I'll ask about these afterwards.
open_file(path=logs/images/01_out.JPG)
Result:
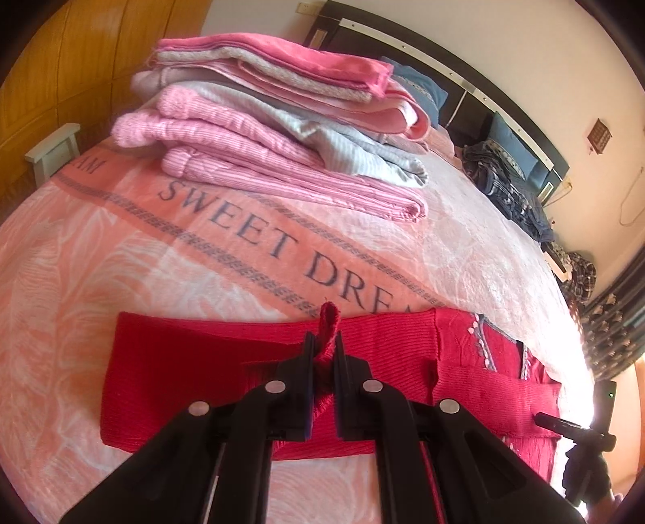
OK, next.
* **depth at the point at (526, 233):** 38.9 inches.
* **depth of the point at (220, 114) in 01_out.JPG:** 9.0 inches.
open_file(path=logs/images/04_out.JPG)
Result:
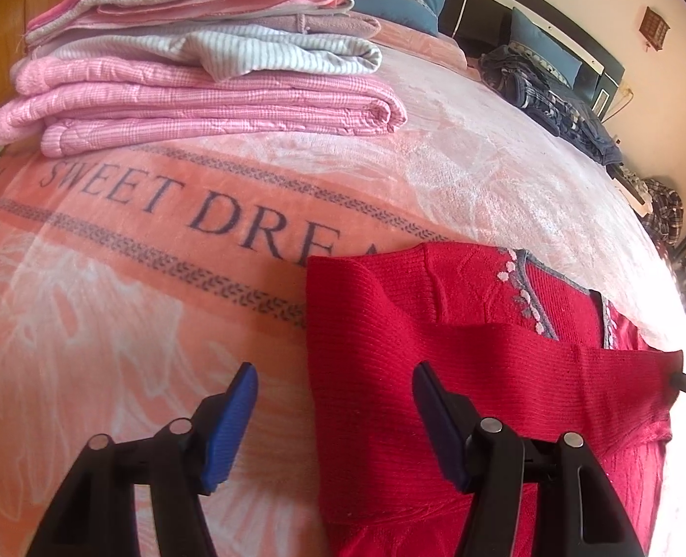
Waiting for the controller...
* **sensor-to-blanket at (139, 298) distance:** 6.1 inches.
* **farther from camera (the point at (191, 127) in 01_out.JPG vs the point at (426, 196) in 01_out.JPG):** The point at (426, 196) in 01_out.JPG.
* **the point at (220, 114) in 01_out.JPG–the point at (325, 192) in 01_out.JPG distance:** 7.0 inches.
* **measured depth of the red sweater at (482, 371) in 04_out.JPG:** 6.6 inches.
